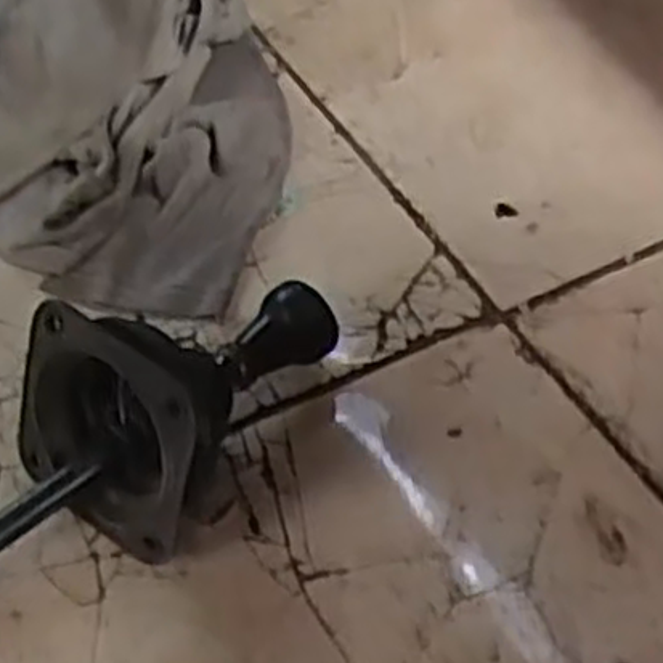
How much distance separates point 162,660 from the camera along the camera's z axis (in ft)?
1.635

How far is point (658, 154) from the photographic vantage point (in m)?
0.722

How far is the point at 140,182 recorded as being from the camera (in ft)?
2.152

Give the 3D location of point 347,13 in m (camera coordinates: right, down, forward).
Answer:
(0.010, -0.209, 0.776)

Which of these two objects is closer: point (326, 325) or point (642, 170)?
point (326, 325)

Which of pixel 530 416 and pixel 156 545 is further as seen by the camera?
pixel 530 416

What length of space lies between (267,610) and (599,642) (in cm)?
14.9

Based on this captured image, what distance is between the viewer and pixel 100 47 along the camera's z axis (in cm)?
69.3

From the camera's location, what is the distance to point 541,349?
0.626m

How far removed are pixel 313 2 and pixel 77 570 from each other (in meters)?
0.429

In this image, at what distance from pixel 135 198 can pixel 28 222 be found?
63mm

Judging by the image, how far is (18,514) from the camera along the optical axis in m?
0.511

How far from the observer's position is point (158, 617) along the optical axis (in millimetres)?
512

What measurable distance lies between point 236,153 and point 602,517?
0.295 meters

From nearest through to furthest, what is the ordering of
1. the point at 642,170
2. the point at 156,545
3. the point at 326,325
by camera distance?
the point at 156,545, the point at 326,325, the point at 642,170

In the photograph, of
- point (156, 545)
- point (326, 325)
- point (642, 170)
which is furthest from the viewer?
point (642, 170)

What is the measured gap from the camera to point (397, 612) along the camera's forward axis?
1.713ft

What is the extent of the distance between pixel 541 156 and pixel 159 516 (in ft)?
1.119

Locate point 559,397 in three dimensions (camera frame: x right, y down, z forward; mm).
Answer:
(117, 35, 603)

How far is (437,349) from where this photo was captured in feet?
2.035

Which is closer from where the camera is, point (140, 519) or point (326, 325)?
point (140, 519)

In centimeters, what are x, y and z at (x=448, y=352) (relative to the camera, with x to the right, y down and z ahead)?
(6.2, 1.2, 62.0)

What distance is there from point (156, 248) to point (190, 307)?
50mm
